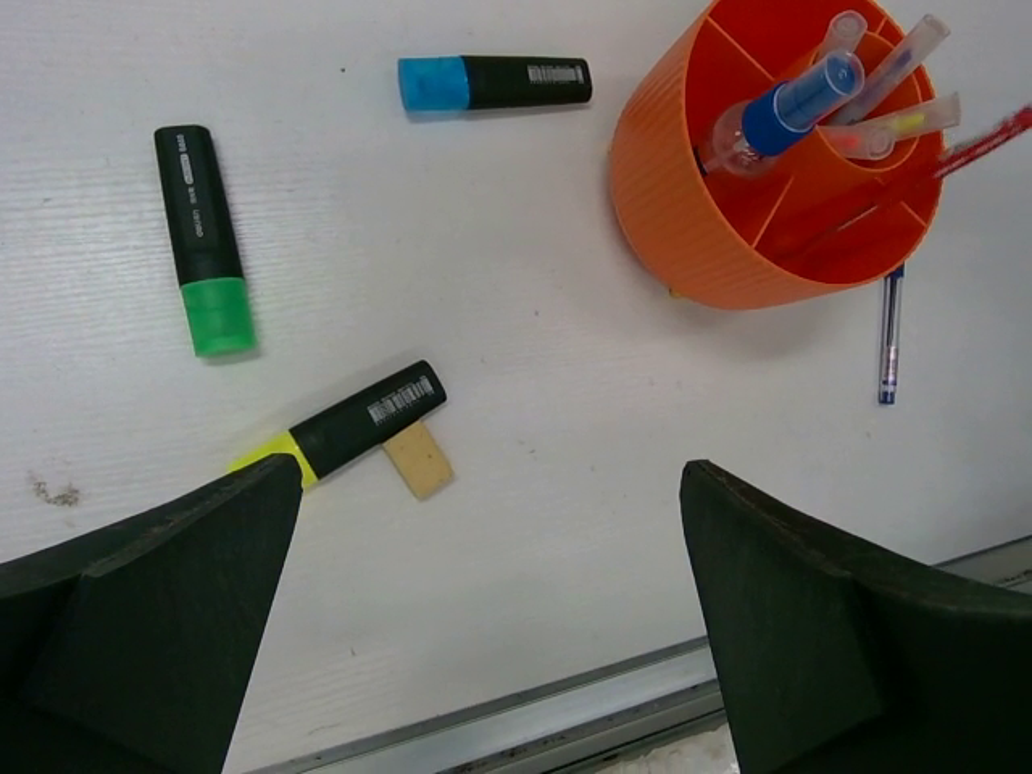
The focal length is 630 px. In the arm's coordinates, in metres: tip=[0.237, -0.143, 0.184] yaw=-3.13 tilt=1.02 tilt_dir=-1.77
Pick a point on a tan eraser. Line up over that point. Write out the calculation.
Tan eraser: at (420, 460)
Where the gripper would land: (389, 464)
Error right in the image ≈ 0.014 m
Error up in the image ≈ 0.002 m
Image right, in the arm's axes = (cos(yaw), sin(yaw)) = (cos(-3.13), sin(-3.13)) = (-1.000, -0.012)
Image up, in the arm's axes = (-sin(yaw), cos(yaw)) = (0.012, -1.000)
Move = error right × image right + error up × image up = 0.014 × (-1.000, -0.012) + 0.002 × (0.012, -1.000) = (-0.014, -0.002) m
New position = tip + move = (0.237, -0.143) + (-0.014, -0.002) = (0.223, -0.145) m
Distance to move = √((-0.014)² + (-0.002)²) = 0.014 m
Lined up before moving (within 0.02 m)? 0.014 < 0.02, so yes
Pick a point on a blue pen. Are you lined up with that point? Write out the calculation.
Blue pen: at (889, 334)
Where the gripper would land: (389, 464)
Error right in the image ≈ 0.318 m
Error up in the image ≈ 0.085 m
Image right, in the arm's axes = (cos(yaw), sin(yaw)) = (cos(-3.13), sin(-3.13)) = (-1.000, -0.012)
Image up, in the arm's axes = (-sin(yaw), cos(yaw)) = (0.012, -1.000)
Move = error right × image right + error up × image up = 0.318 × (-1.000, -0.012) + 0.085 × (0.012, -1.000) = (-0.317, -0.089) m
New position = tip + move = (0.237, -0.143) + (-0.317, -0.089) = (-0.080, -0.232) m
Distance to move = √((-0.317)² + (-0.089)²) = 0.329 m
Lined up (within 0.02 m)? 0.329 ≥ 0.02, so no
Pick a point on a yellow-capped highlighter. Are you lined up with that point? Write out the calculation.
Yellow-capped highlighter: at (347, 423)
Where the gripper would land: (389, 464)
Error right in the image ≈ -0.021 m
Error up in the image ≈ 0.018 m
Image right, in the arm's axes = (cos(yaw), sin(yaw)) = (cos(-3.13), sin(-3.13)) = (-1.000, -0.012)
Image up, in the arm's axes = (-sin(yaw), cos(yaw)) = (0.012, -1.000)
Move = error right × image right + error up × image up = -0.021 × (-1.000, -0.012) + 0.018 × (0.012, -1.000) = (0.021, -0.018) m
New position = tip + move = (0.237, -0.143) + (0.021, -0.018) = (0.258, -0.161) m
Distance to move = √(0.021² + (-0.018)²) = 0.028 m
Lined up (within 0.02 m)? 0.028 ≥ 0.02, so no
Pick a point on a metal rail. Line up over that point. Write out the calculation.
Metal rail: at (532, 718)
Where the gripper would land: (389, 464)
Error right in the image ≈ 0.079 m
Error up in the image ≈ -0.133 m
Image right, in the arm's axes = (cos(yaw), sin(yaw)) = (cos(-3.13), sin(-3.13)) = (-1.000, -0.012)
Image up, in the arm's axes = (-sin(yaw), cos(yaw)) = (0.012, -1.000)
Move = error right × image right + error up × image up = 0.079 × (-1.000, -0.012) + (-0.133) × (0.012, -1.000) = (-0.081, 0.132) m
New position = tip + move = (0.237, -0.143) + (-0.081, 0.132) = (0.156, -0.011) m
Distance to move = √((-0.081)² + 0.132²) = 0.155 m
Lined up before moving (within 0.02 m)? 0.155 ≥ 0.02, so no
